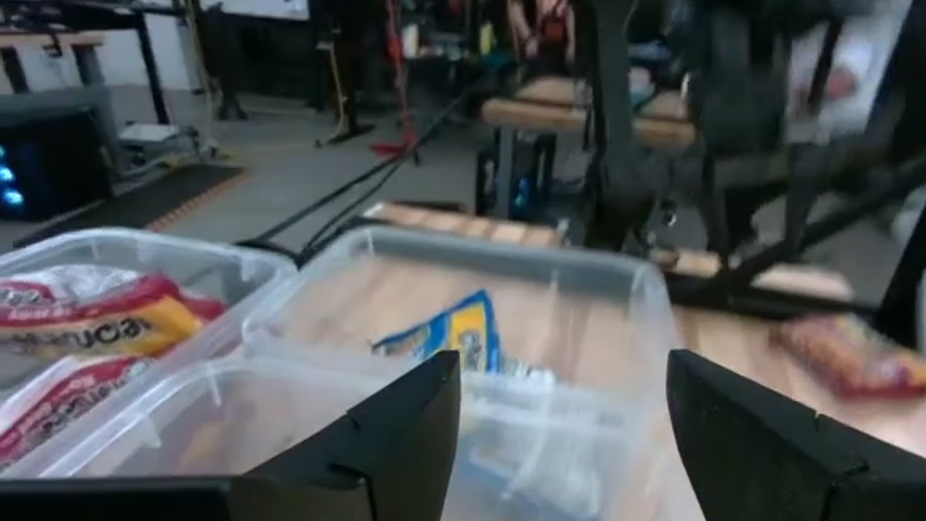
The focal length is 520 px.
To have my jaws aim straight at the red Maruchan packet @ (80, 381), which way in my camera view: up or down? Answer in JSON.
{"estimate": "down"}
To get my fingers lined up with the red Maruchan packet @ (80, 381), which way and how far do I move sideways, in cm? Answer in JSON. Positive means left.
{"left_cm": 23.0}
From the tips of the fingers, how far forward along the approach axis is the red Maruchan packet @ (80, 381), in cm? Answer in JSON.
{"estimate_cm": 12.7}
